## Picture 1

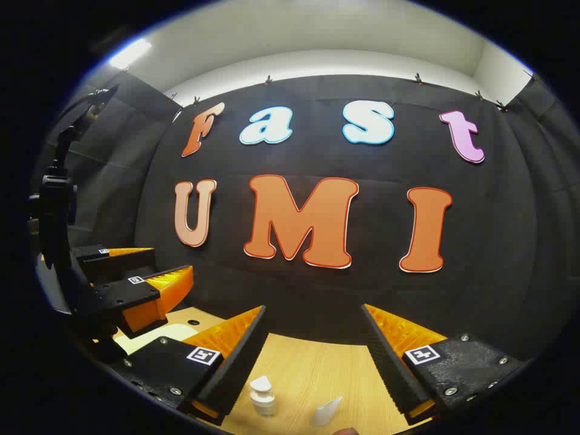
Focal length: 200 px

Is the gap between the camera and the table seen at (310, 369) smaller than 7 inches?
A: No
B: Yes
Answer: A
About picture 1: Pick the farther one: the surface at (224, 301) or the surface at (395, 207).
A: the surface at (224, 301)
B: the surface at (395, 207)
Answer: A
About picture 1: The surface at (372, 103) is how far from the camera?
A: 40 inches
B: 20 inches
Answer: B
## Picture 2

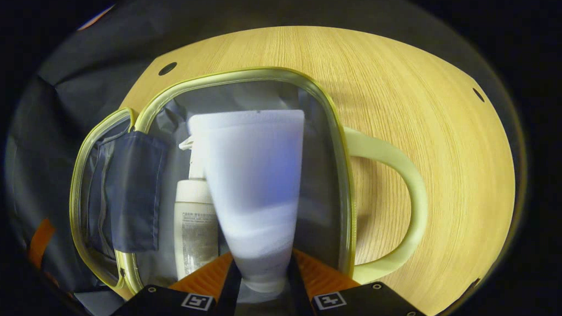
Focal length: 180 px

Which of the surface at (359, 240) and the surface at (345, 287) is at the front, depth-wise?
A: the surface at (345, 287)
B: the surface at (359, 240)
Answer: A
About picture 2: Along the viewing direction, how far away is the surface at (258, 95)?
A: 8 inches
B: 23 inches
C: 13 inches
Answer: A
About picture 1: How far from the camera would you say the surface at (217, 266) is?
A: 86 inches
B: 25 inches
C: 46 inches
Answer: B
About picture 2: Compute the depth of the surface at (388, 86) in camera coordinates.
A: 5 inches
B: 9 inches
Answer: B
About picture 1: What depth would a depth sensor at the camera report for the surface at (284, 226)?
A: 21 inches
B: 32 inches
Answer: A
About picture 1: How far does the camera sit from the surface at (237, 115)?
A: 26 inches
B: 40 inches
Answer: A
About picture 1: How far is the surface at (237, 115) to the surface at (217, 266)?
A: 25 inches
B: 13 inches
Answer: A
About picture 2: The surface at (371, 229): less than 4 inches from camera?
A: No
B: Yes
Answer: A
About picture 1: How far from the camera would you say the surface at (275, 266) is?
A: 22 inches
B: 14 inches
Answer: A
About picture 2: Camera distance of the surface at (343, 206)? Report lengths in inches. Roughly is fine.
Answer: 5 inches.
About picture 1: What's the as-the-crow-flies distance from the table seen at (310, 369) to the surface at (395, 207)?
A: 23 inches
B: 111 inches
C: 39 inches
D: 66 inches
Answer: A
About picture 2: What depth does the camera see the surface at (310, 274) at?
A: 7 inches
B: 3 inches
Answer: B
